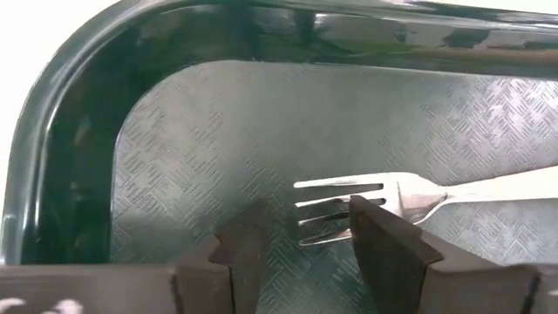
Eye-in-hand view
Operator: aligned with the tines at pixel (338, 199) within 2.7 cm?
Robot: yes
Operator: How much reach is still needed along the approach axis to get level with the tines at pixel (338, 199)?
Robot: approx. 0.8 cm
